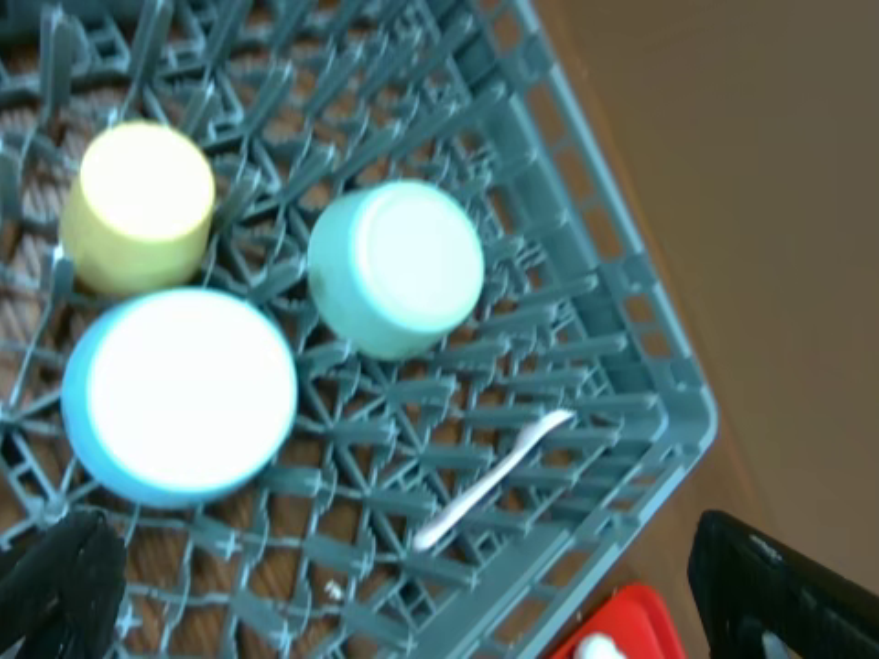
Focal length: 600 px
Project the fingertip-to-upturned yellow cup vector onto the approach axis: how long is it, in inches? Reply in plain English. The upturned yellow cup: 8.0 inches.
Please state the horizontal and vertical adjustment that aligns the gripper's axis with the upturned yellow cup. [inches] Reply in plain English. That's 4.8 inches left and 0.1 inches up.
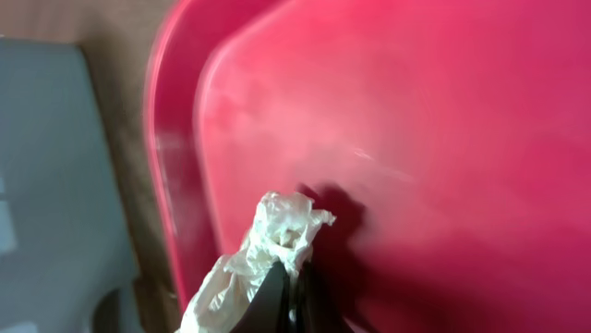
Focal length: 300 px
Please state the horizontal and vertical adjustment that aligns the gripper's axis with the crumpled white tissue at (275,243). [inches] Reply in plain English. That's 0.2 inches left and 0.7 inches up.
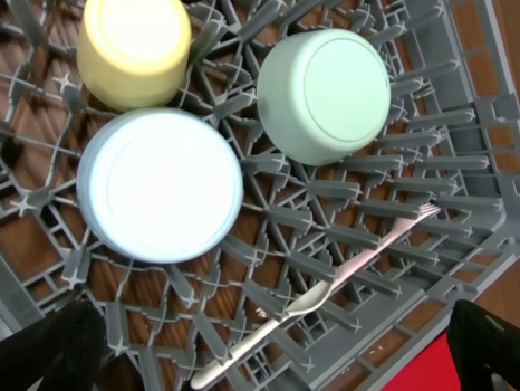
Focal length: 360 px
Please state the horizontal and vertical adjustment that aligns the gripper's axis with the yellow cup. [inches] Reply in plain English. That's 3.4 inches left and 2.1 inches up.
